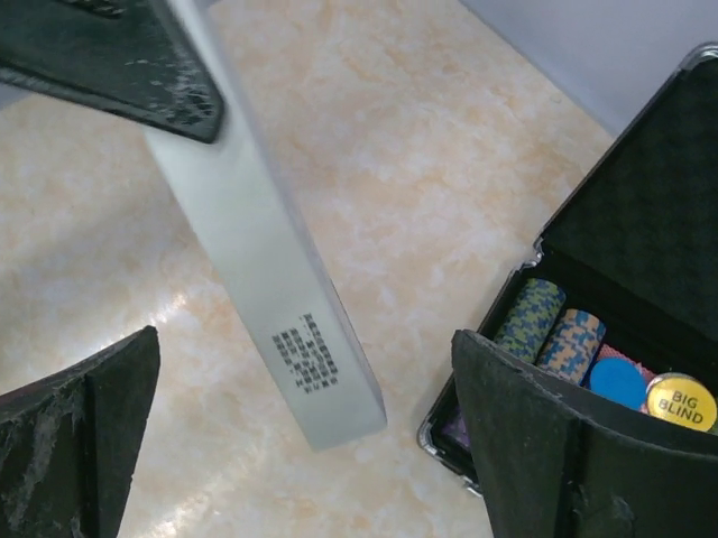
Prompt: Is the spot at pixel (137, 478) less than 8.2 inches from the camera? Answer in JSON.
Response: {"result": false}

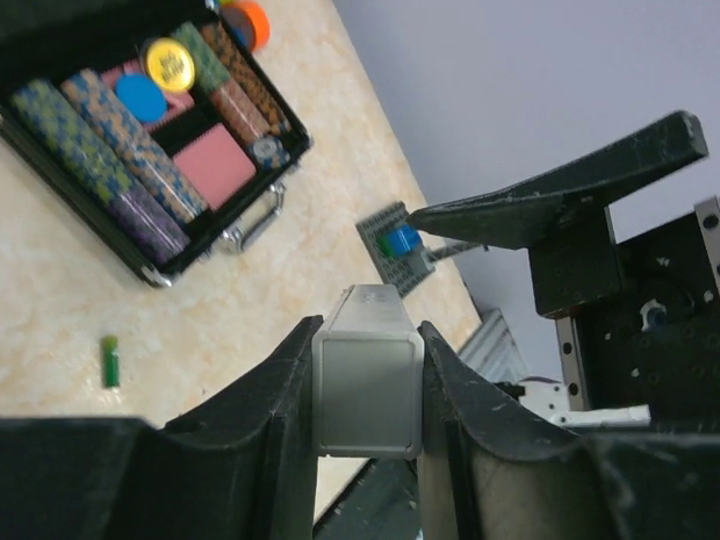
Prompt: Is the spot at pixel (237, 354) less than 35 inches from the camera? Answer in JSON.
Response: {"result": true}

